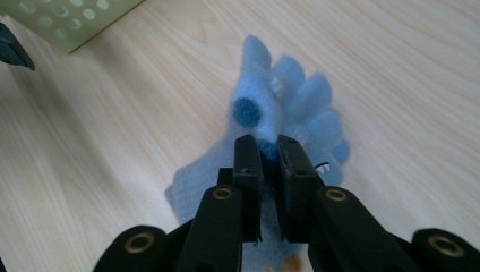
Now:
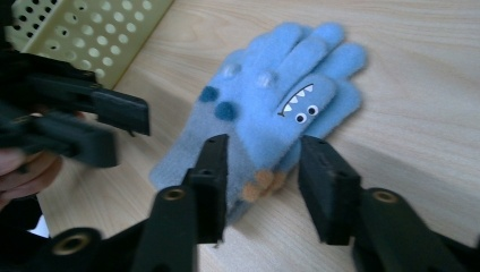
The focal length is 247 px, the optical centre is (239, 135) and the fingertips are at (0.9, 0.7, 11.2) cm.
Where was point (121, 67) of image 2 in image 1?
[89, 33]
